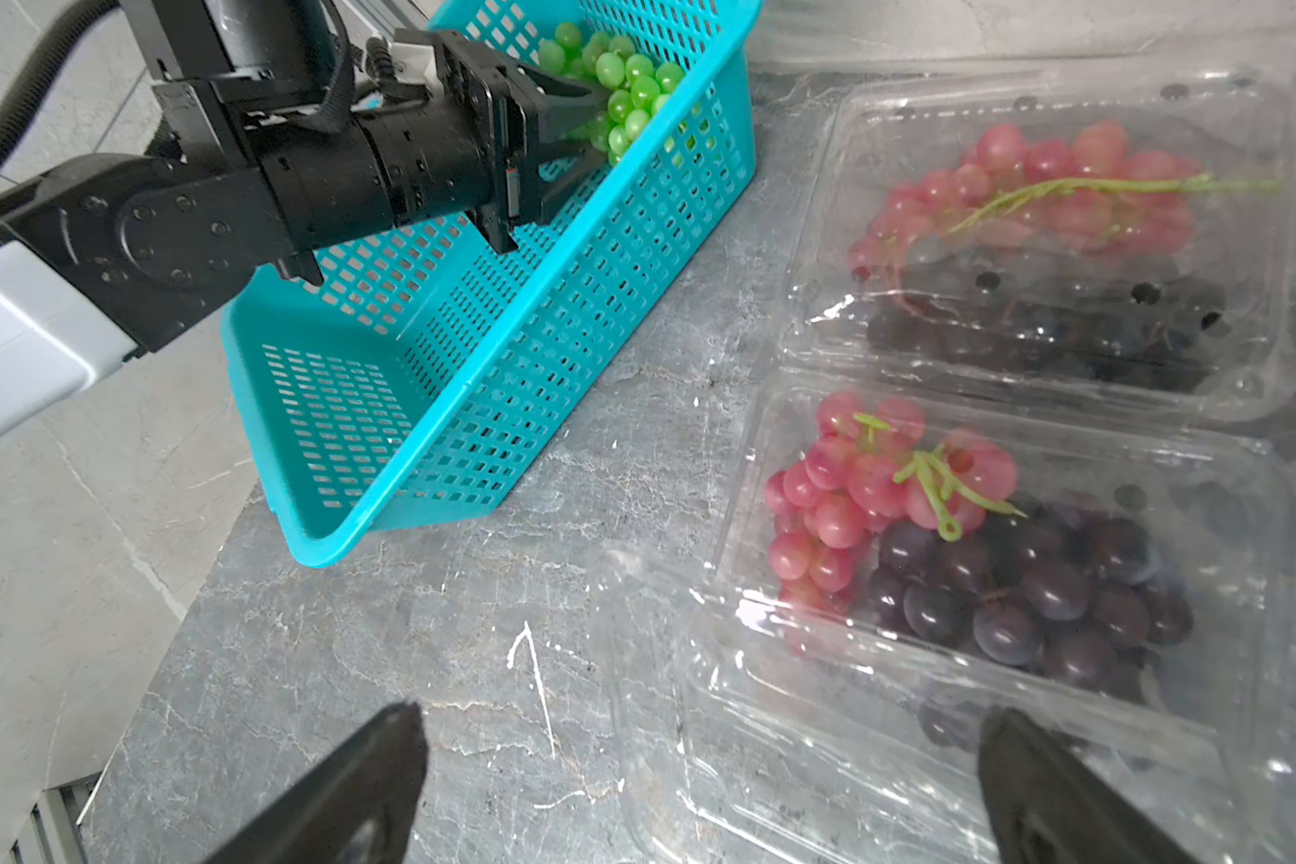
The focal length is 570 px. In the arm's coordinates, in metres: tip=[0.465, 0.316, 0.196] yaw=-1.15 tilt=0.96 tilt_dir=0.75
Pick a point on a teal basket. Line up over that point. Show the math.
Teal basket: at (471, 392)
Going straight down, the gripper lands at: (885, 704)
Offset right in the image ≈ -0.168 m
Offset up in the image ≈ 0.128 m
Image right, in the arm's axes = (cos(yaw), sin(yaw)) = (cos(-1.15), sin(-1.15)) = (0.408, -0.913)
Image up, in the arm's axes = (-sin(yaw), cos(yaw)) = (0.913, 0.408)
Move = offset right × image right + offset up × image up = -0.168 × (0.408, -0.913) + 0.128 × (0.913, 0.408) = (0.048, 0.206) m
New position = tip + move = (0.465, 0.316) + (0.048, 0.206) = (0.513, 0.522) m
Distance to move = √(0.048² + 0.206²) = 0.212 m
Lined up already (within 0.02 m)? 0.212 ≥ 0.02, so no
